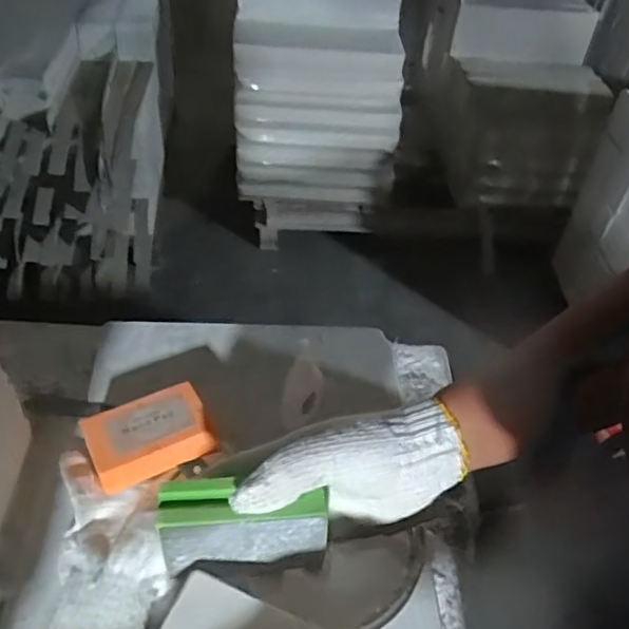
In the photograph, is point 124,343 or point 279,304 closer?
point 124,343

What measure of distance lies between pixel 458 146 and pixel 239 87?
0.711 m

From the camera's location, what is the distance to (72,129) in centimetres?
159.7

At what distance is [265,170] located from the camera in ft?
5.786

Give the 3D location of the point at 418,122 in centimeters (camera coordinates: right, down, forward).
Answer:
(36.2, -66.7, 211.3)

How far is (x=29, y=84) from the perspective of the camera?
4.788 ft

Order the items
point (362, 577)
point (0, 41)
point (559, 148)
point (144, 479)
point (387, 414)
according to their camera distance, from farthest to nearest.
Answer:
point (559, 148) → point (0, 41) → point (144, 479) → point (362, 577) → point (387, 414)

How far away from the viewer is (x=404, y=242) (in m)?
1.979

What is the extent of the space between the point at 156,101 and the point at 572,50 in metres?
1.236

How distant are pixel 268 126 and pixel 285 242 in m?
0.421

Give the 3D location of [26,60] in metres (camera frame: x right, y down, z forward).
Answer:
(-0.728, -0.642, 1.536)

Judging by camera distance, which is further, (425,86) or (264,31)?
(425,86)

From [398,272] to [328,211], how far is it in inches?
11.66

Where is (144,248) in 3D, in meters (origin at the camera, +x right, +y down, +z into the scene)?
(-0.492, -0.190, 1.750)

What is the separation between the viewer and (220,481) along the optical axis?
344 millimetres

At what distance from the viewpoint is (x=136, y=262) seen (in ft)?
5.675

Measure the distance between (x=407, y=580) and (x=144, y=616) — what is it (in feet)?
0.588

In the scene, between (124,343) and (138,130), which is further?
(138,130)

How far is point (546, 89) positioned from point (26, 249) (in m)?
1.489

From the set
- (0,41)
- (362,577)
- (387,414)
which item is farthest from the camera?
(0,41)

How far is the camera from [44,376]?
56.0 cm

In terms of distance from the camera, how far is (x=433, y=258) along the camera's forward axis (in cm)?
194.5

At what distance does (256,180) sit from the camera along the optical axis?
179.6 cm
